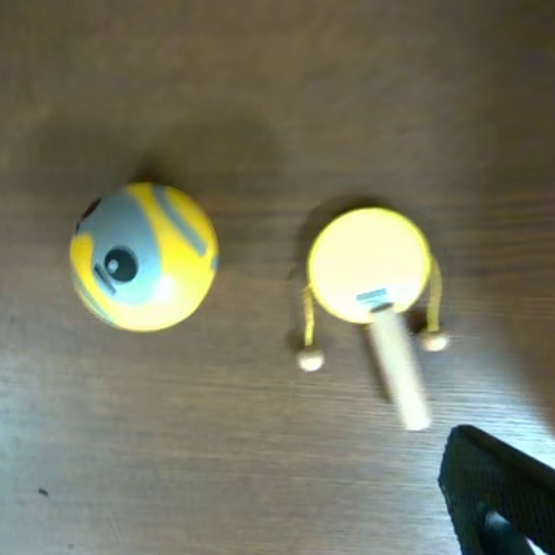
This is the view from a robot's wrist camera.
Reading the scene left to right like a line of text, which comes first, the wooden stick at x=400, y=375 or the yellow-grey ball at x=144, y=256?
the yellow-grey ball
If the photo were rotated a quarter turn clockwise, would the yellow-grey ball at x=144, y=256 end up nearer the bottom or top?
top
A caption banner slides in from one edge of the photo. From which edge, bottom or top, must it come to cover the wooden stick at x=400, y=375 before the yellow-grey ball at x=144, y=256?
bottom
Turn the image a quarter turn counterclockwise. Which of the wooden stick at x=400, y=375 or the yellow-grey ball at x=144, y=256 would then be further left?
the yellow-grey ball
